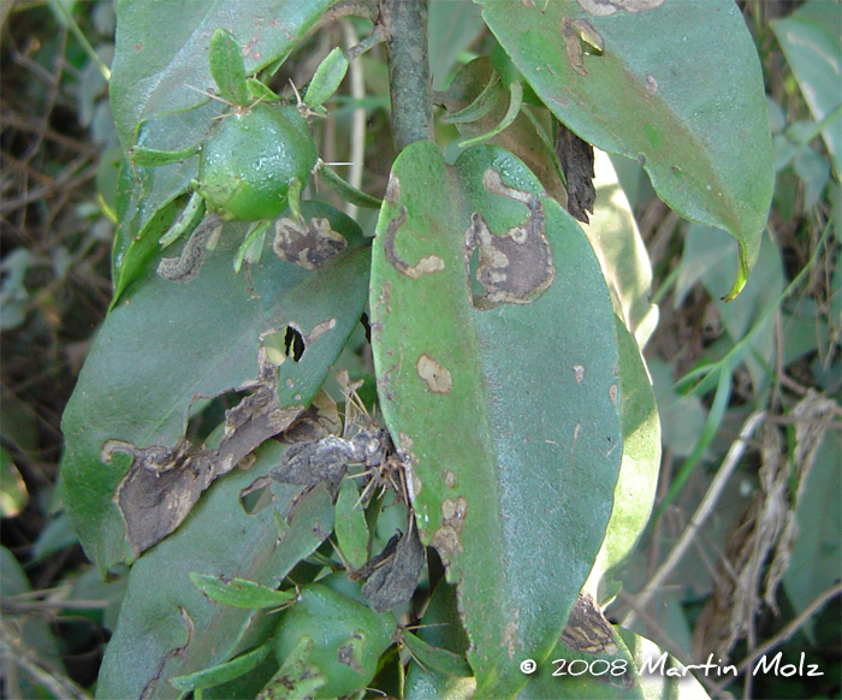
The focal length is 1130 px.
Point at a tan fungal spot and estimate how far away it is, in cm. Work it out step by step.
Pixel: (510, 251)
Edges: (499, 173), (513, 303)
Size in the image = √((513 - 499)² + (303 - 173)²) = 131 px
True size ≈ 2.7 cm
Distance from the camera = focal length · true size / size in the image = 1130 · 2.7 / 131 = 23.3 cm
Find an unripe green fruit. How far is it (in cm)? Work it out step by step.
Pixel: (255, 161)
Edges: (209, 207), (301, 116)
Size in the image = √((301 - 209)² + (207 - 116)²) = 129 px
True size ≈ 2.4 cm
Distance from the camera = focal length · true size / size in the image = 1130 · 2.4 / 129 = 21.0 cm
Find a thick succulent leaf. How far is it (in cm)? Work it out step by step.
Pixel: (199, 362)
Edges: (65, 474), (357, 229)
Size in the image = √((357 - 65)² + (474 - 229)²) = 381 px
True size ≈ 8.6 cm
Distance from the camera = focal length · true size / size in the image = 1130 · 8.6 / 381 = 25.5 cm
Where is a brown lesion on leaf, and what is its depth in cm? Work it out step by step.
Pixel: (191, 466)
Edges: (124, 518), (276, 396)
Size in the image = √((276 - 124)² + (518 - 396)²) = 195 px
True size ≈ 4.4 cm
Distance from the camera = focal length · true size / size in the image = 1130 · 4.4 / 195 = 25.5 cm
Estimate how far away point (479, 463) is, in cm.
21.7
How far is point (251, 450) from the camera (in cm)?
25.2
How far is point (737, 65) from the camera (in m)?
0.230
